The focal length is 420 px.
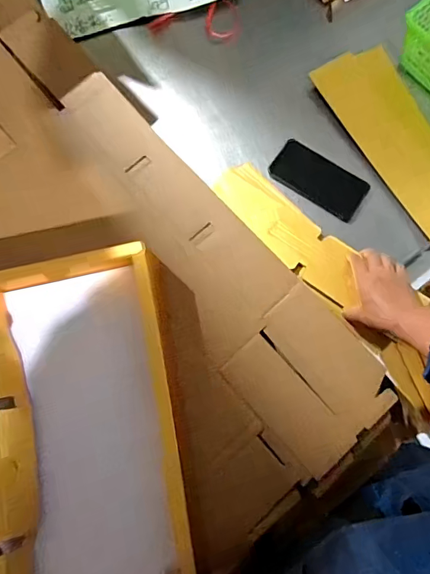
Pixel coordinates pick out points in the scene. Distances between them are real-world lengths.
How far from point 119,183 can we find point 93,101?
14.0 cm

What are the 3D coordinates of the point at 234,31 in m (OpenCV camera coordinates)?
(0.041, -0.461, 0.763)

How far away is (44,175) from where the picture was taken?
0.650 m

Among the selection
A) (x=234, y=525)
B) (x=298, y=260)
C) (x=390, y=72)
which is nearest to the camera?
(x=234, y=525)

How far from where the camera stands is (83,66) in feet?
2.302

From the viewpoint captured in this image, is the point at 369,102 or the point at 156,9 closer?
the point at 369,102

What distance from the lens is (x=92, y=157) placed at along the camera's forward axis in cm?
65.4

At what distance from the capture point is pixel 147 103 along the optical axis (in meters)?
0.738

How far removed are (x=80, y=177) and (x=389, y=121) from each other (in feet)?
1.666

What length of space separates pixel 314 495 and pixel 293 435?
9.4 cm

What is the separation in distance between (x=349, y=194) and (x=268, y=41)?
0.327m

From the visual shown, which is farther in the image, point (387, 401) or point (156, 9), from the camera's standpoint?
point (156, 9)

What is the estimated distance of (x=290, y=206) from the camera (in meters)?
0.674

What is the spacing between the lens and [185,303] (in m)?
0.575

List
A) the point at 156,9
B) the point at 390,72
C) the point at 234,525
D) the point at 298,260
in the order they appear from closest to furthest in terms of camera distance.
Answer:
the point at 234,525
the point at 298,260
the point at 390,72
the point at 156,9

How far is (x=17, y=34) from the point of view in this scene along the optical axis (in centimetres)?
71.9

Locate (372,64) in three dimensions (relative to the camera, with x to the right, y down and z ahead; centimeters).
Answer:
(28.0, -39.4, 71.3)

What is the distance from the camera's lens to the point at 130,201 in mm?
631

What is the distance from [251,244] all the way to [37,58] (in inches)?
17.83

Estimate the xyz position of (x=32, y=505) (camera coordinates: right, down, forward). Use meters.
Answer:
(-0.192, 0.236, 0.496)

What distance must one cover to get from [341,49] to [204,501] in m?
0.760

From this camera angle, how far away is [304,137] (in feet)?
2.353

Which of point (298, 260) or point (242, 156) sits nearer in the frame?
point (298, 260)
